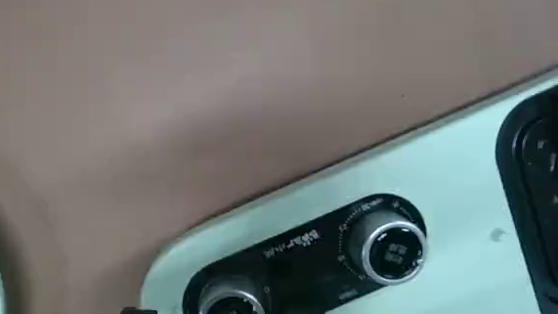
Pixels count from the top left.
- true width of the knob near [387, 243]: 0.03m
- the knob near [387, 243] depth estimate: 0.17m
